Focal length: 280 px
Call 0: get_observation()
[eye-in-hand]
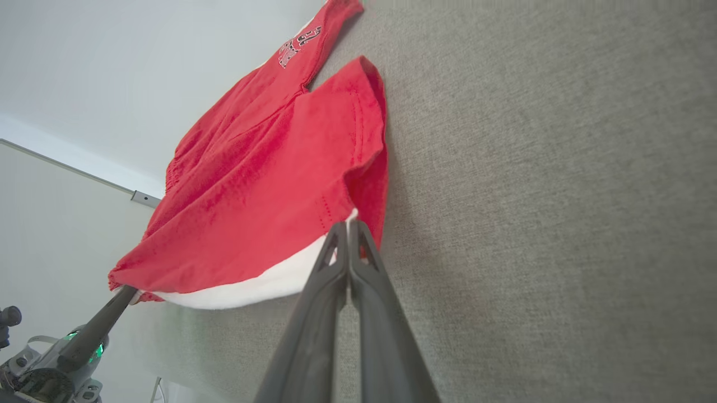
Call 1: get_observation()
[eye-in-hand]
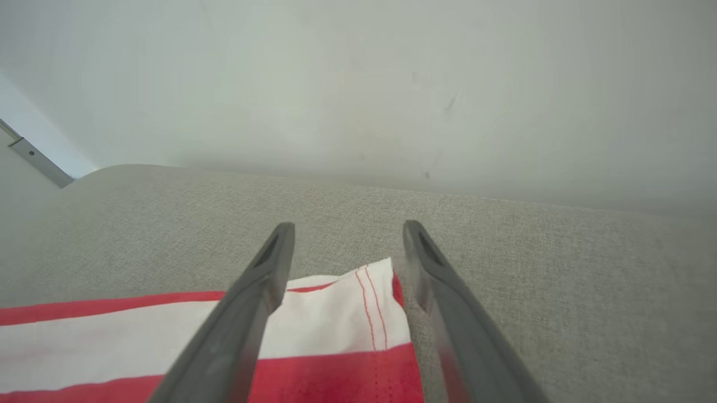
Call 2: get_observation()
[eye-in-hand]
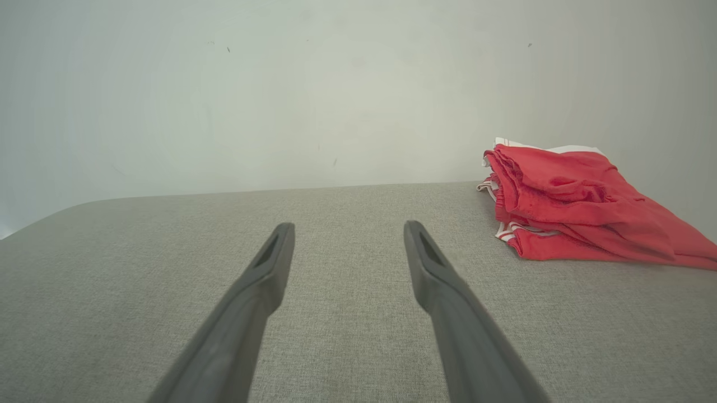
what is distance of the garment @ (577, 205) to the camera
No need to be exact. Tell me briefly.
The depth is 10 inches.

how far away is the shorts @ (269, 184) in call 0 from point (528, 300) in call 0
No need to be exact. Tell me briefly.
Best guess: 8 inches.

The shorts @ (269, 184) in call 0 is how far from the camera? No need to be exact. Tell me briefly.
The depth is 9 inches.

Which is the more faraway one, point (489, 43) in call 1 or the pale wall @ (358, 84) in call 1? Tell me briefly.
The pale wall @ (358, 84) in call 1 is the more distant one.

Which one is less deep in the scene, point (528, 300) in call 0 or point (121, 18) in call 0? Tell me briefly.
Looks like point (528, 300) in call 0.

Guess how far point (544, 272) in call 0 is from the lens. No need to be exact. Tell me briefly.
It's roughly 4 inches from the lens.

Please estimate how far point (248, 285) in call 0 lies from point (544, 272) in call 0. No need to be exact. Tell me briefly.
I get 7 inches.

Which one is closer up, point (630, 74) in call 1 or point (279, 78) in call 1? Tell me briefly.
I'd say point (630, 74) in call 1.

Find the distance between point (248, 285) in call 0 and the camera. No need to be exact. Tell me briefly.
It's roughly 8 inches from the lens.

